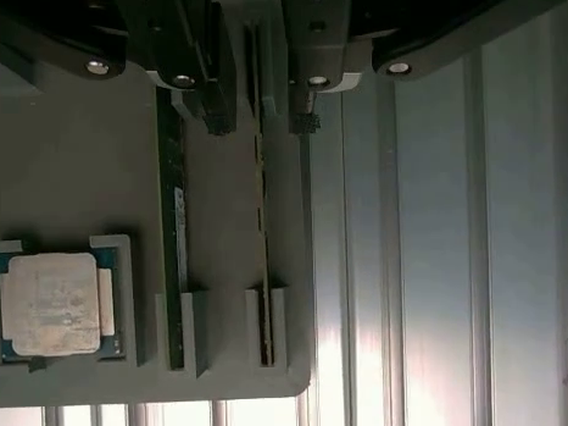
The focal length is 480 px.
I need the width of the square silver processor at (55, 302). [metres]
Edge to edge, the square silver processor at (55, 302) spans 0.048 m.

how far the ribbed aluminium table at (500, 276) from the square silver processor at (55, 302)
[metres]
The ribbed aluminium table at (500, 276) and the square silver processor at (55, 302) are 0.196 m apart.

